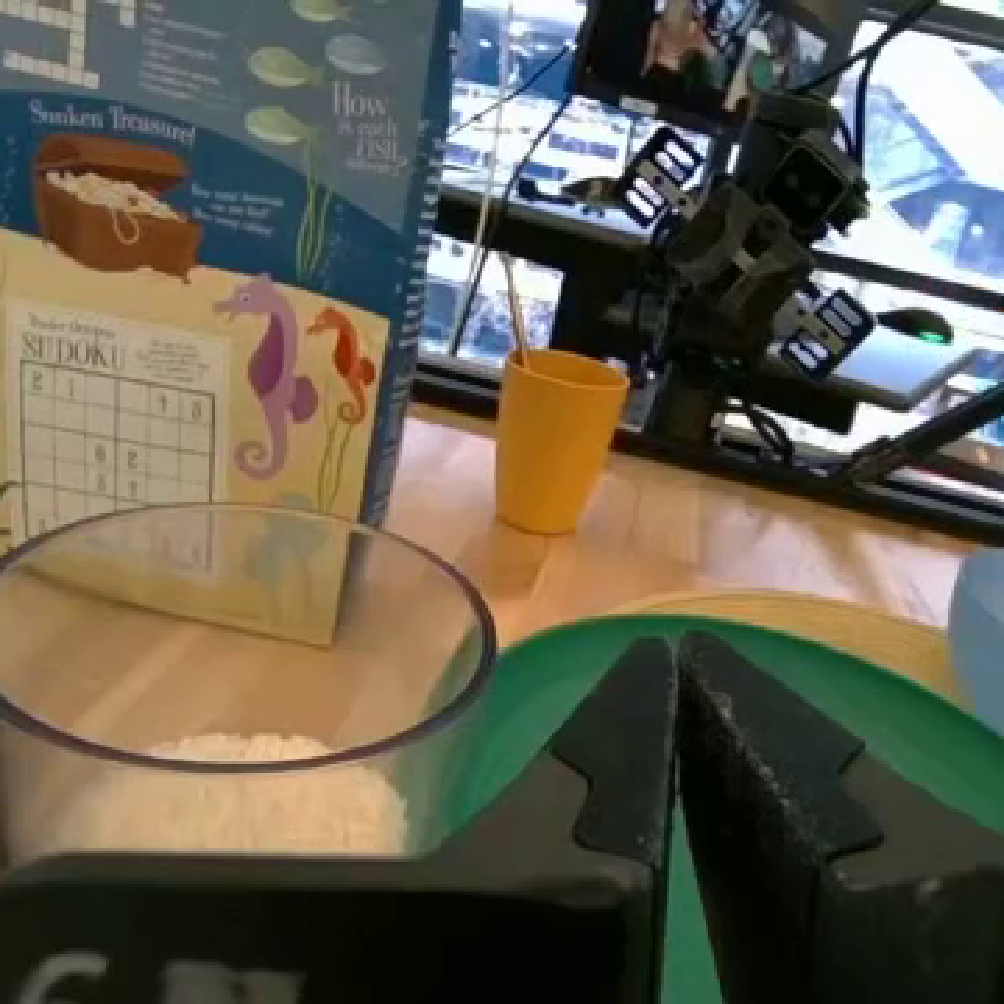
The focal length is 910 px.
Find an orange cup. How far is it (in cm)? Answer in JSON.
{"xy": [559, 394], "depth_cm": 53.5}
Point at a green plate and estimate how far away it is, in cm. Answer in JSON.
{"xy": [930, 740], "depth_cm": 40.5}
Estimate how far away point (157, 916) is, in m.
0.04
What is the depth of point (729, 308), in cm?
55.1
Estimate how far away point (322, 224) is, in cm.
35.2
